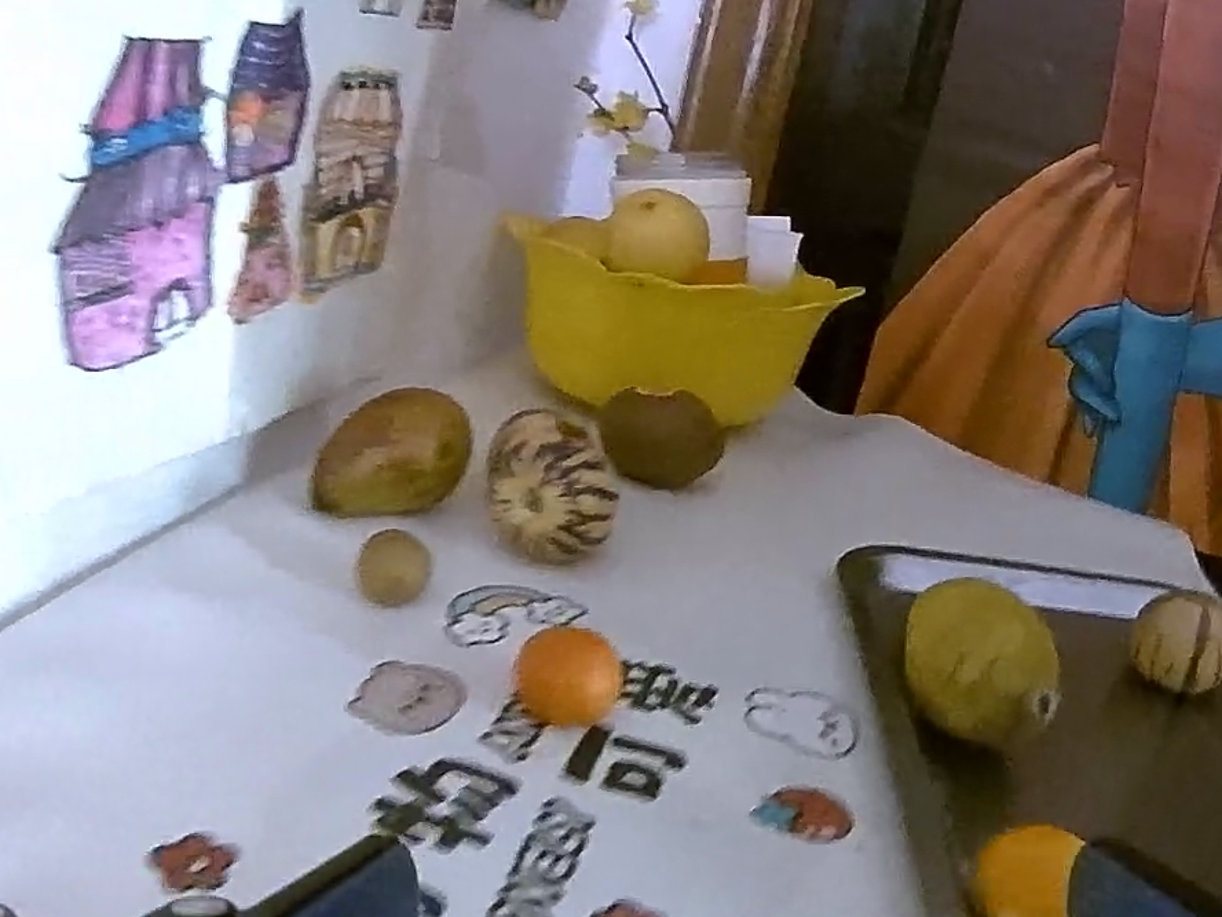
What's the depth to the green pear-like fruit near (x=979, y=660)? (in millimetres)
330

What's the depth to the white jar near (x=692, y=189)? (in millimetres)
530

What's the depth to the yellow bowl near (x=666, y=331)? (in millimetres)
530

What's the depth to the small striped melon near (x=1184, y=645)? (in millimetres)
398

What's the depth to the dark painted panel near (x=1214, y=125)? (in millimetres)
780

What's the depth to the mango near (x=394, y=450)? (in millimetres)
390

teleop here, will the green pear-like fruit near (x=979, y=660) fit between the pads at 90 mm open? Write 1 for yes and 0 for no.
1

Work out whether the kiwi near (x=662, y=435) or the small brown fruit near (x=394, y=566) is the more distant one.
kiwi

